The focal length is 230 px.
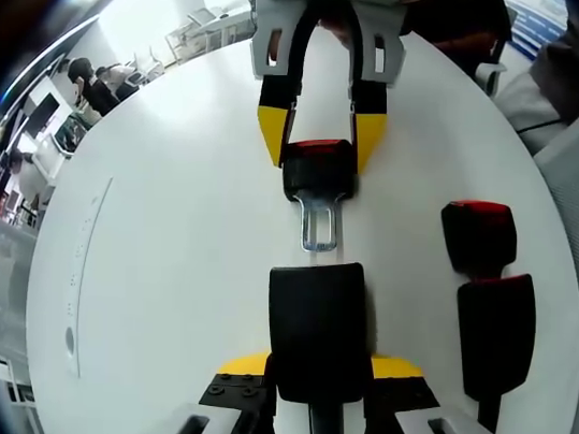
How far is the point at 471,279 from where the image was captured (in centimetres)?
11.3

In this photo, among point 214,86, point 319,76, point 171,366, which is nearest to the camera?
point 171,366

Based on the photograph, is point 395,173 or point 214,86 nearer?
point 395,173

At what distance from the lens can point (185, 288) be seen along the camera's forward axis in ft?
0.536

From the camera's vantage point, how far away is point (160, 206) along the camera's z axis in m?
0.215

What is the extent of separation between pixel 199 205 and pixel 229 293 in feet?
0.291

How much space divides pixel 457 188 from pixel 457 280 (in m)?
0.078

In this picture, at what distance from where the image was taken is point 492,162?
0.496 feet

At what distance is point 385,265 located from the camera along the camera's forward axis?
136mm

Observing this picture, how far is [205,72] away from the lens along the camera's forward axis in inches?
15.34

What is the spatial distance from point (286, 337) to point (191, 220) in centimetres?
14.0

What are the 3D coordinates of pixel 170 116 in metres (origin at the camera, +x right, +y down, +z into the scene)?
(-0.202, -0.172, 0.319)

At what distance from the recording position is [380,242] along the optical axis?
14.4cm

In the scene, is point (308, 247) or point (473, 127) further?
point (473, 127)

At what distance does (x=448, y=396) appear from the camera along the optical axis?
0.271 feet

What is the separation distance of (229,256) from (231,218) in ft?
0.105

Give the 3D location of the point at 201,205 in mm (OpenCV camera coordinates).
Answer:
(-80, -12, 198)

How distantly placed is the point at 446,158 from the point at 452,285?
0.373ft

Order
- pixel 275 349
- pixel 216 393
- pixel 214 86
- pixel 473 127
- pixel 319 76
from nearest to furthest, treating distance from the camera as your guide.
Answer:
1. pixel 216 393
2. pixel 275 349
3. pixel 473 127
4. pixel 319 76
5. pixel 214 86

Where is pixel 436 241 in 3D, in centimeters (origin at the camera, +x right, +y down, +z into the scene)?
(10.1, 1.4, 13.4)

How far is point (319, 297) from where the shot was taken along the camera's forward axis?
0.102 metres

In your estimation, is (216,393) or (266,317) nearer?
(216,393)
